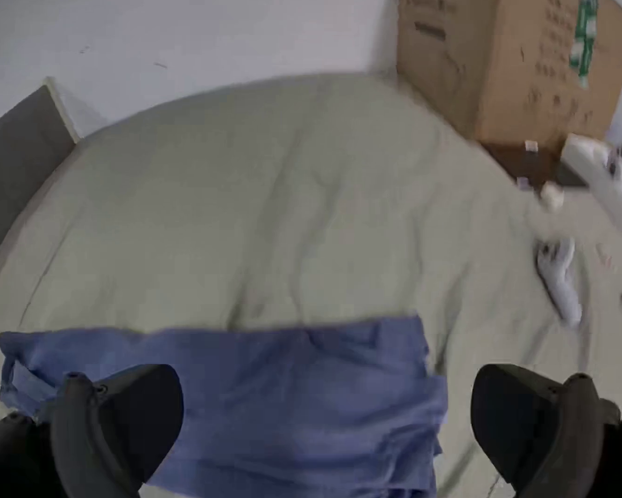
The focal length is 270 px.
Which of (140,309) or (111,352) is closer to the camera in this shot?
(111,352)

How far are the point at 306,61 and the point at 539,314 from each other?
3.432 feet

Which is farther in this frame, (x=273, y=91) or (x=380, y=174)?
(x=273, y=91)

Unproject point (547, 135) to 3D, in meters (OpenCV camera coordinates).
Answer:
(0.595, -0.286, 0.448)

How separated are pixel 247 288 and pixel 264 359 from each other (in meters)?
0.094

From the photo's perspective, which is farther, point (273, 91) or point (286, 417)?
point (273, 91)

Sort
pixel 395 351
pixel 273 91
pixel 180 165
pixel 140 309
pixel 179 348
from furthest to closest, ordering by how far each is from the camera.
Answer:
pixel 273 91 > pixel 180 165 > pixel 140 309 > pixel 179 348 > pixel 395 351

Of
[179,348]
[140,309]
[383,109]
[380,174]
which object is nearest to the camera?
[179,348]

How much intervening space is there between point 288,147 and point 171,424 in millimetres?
513

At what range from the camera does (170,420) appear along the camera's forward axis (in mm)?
68

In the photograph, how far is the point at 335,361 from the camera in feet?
0.799

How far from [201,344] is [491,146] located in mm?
670

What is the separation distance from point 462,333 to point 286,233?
0.256 meters

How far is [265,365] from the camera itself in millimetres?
248

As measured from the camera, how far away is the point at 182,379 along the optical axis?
0.241 metres

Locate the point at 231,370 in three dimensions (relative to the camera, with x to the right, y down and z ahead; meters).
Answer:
(-0.082, 0.124, 0.248)

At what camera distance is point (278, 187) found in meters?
0.428

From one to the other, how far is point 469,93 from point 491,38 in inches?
5.89

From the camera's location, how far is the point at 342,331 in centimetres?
26.6

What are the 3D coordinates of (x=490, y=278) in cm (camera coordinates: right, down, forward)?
(22.9, 3.9, 28.8)

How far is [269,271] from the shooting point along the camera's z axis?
328 mm

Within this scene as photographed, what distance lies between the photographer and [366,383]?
0.743 ft

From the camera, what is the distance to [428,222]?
355 millimetres
